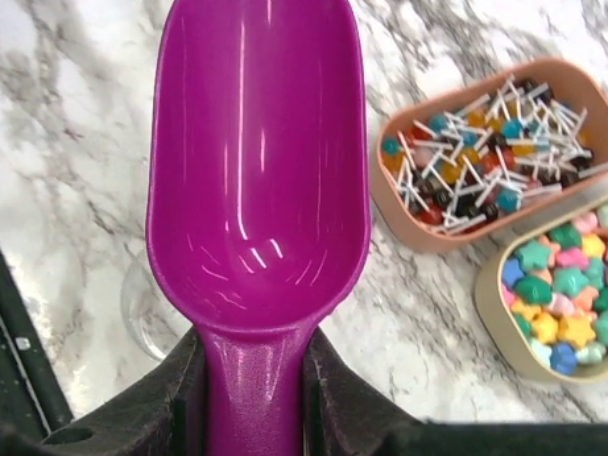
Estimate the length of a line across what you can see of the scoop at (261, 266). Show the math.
Physical size ≈ 5.2 cm
Endpoints: (151, 266), (362, 266)
Apparent size = 362 - 151 = 211 px
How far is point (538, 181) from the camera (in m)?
0.372
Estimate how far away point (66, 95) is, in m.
0.384
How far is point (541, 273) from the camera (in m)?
0.365
